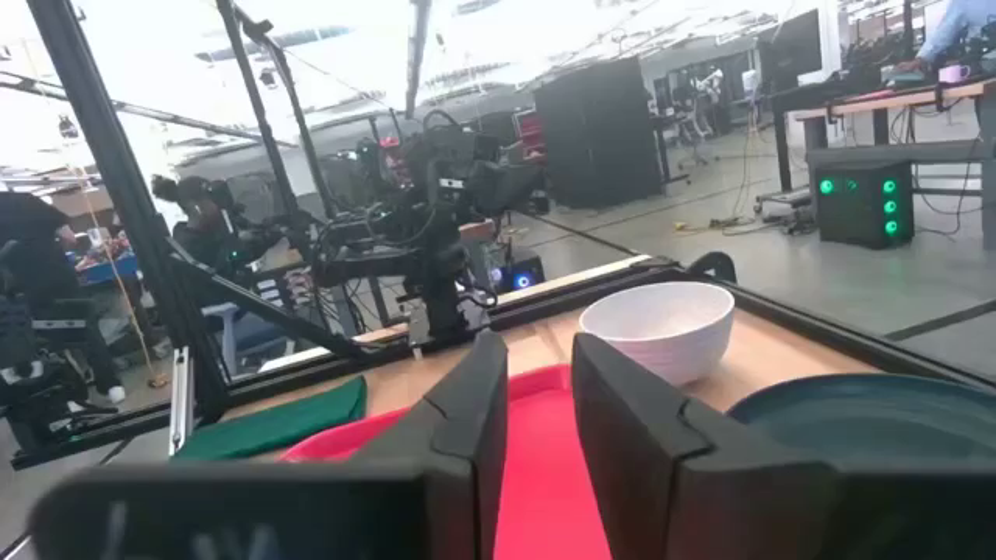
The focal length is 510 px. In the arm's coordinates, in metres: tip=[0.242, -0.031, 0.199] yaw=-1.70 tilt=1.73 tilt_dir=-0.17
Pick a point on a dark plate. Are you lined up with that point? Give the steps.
Dark plate: pixel (856, 414)
Going straight down, the gripper lands: below the image
Error right in the image: about 0.216 m
Error up in the image: about 0.241 m
Image right, in the arm's axes = (cos(yaw), sin(yaw)) = (cos(-1.70), sin(-1.70)) = (-0.129, -0.992)
Image up, in the arm's axes = (-sin(yaw), cos(yaw)) = (0.992, -0.129)
Move = error right * image right + error up * image up = 0.216 * (-0.129, -0.992) + 0.241 * (0.992, -0.129) = (0.211, -0.245) m
Goal = tip + move = (0.242, -0.031) + (0.211, -0.245) = (0.453, -0.276) m
Length of the move = sqrt(0.211^2 + (-0.245)^2) = 0.323 m
Lined up (within 0.02 m)? 0.323 >= 0.02, so no
